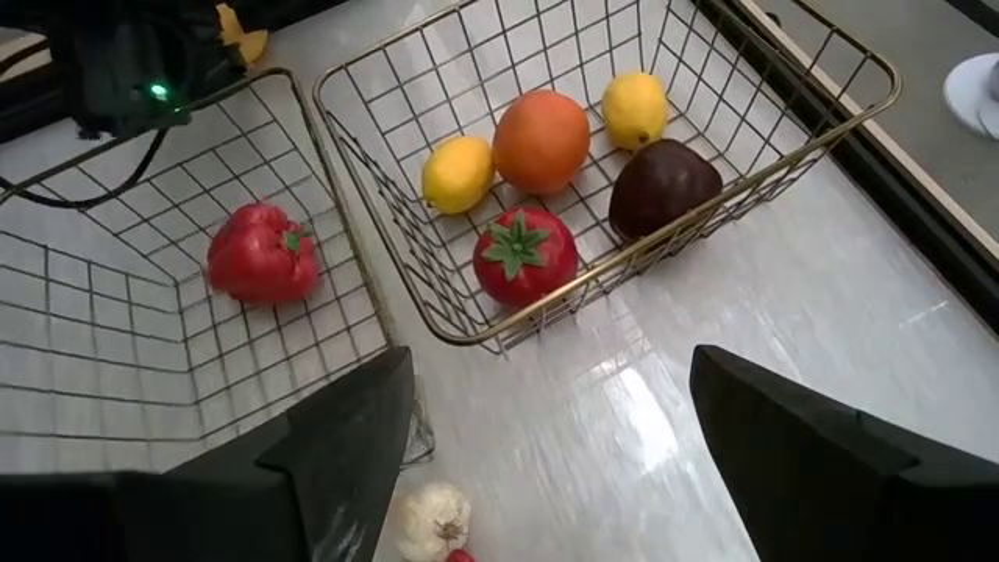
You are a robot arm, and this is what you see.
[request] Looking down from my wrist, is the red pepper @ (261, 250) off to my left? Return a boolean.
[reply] true
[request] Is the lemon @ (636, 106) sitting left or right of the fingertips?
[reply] right
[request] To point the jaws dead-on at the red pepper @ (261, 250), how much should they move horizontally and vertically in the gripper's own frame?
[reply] 183mm to the left; 44mm down
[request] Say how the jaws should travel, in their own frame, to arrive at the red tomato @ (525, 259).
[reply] 1mm to the left; 42mm down; 212mm forward
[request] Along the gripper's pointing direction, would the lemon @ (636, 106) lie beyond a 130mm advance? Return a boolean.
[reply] true
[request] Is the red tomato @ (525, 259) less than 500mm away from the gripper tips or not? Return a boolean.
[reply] true
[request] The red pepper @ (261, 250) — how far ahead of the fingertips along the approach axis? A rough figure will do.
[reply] about 240mm
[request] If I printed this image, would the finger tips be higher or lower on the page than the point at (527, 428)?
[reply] higher
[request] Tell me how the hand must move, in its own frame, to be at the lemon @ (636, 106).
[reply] 86mm to the right; 49mm up; 316mm forward
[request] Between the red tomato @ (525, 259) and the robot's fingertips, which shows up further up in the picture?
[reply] the red tomato @ (525, 259)
